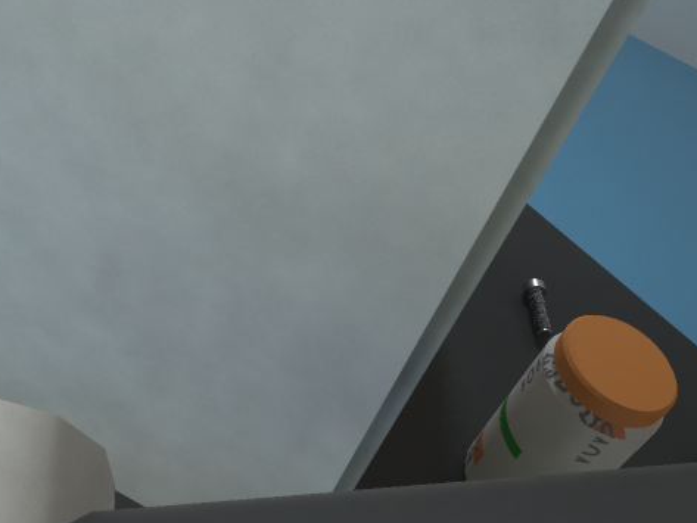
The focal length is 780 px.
Prompt: Camera distance of the jar seen at (x=578, y=404)? Tell me briefly.
Response: Estimated at 42.0 cm.

Prompt: Camera distance of the spot at (x=369, y=478)? Tell me briefly.
Response: Estimated at 49.6 cm.

Prompt: Camera distance of the bolt seen at (x=538, y=307)? Tell me briefly.
Response: Estimated at 63.6 cm.

Prompt: Camera distance of the spot at (x=89, y=370)? Tell me briefly.
Response: Estimated at 38.0 cm.

